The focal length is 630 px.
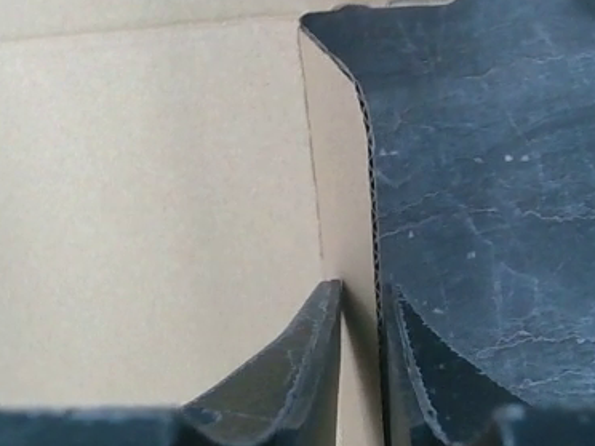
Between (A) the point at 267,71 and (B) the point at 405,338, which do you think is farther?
(A) the point at 267,71

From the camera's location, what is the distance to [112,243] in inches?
8.59

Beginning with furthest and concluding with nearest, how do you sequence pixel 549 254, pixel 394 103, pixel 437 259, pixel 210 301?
pixel 394 103
pixel 437 259
pixel 549 254
pixel 210 301

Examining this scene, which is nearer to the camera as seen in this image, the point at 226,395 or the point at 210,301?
the point at 226,395

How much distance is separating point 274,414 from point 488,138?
0.219 meters

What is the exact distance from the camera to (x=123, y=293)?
0.227 meters

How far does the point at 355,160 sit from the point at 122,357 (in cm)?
12.3

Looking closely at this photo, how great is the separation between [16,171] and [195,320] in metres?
0.077

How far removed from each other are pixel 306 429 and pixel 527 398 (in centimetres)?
19.9

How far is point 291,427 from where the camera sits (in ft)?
0.232

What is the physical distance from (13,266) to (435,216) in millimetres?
170

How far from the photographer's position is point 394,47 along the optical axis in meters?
0.302

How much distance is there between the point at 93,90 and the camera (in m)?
0.194

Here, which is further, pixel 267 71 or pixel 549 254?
pixel 549 254

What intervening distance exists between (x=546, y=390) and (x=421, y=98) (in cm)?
14.1

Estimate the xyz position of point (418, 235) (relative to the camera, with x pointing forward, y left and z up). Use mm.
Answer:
(280, -55, -6)

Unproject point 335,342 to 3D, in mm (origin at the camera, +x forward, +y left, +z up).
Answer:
(121, -7, -23)

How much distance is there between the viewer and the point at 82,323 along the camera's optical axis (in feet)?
0.783

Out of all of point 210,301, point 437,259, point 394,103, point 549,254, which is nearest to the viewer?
point 210,301

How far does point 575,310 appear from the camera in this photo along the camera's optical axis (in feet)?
0.783

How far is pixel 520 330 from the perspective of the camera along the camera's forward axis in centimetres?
24.9

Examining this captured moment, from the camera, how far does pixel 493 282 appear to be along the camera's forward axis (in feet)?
0.847

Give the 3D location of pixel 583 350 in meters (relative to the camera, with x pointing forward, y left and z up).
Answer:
(0.235, -0.112, -0.050)
